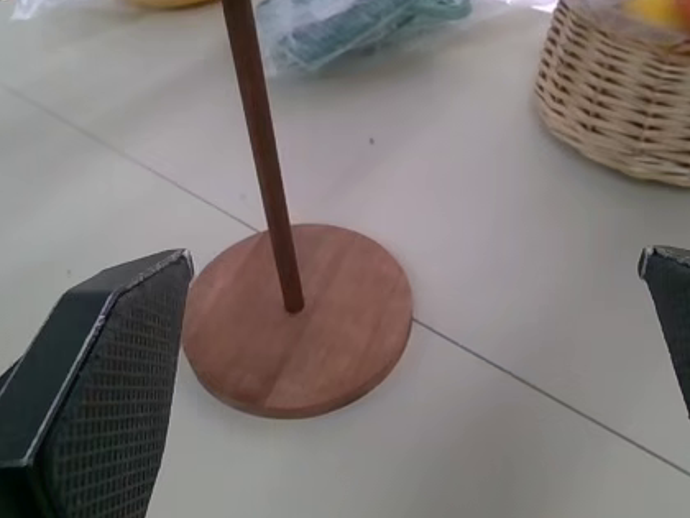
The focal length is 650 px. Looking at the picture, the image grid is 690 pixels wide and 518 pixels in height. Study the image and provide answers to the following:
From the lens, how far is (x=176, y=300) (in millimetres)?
95

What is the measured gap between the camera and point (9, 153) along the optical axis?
0.522 metres

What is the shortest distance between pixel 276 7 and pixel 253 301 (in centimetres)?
31.5

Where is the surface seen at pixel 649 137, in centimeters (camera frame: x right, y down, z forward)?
(19.3, -7.7, 41.4)

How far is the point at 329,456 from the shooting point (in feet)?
1.037

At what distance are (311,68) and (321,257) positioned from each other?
0.206 metres

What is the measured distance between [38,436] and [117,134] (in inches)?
20.37

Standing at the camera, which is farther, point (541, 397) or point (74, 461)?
point (541, 397)

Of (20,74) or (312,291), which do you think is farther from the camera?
(20,74)

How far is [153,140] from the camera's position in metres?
0.521

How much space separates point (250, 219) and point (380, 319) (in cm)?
13.4

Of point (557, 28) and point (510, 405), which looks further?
point (557, 28)

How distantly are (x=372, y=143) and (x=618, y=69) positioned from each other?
176 mm

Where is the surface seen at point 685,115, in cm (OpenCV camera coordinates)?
(20.8, -8.7, 39.8)

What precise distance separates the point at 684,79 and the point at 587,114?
0.064 metres

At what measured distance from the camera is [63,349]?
2.63 inches

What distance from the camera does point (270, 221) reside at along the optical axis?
12.68 inches

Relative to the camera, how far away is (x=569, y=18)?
0.435 m

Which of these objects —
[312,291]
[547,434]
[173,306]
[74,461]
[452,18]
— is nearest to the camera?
[74,461]

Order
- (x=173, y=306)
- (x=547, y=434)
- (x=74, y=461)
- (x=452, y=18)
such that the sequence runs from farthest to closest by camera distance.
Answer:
(x=452, y=18)
(x=547, y=434)
(x=173, y=306)
(x=74, y=461)

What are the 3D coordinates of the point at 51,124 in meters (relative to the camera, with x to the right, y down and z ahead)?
(-0.257, -0.118, 0.552)

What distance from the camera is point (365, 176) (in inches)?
18.43

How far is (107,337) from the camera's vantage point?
0.069m
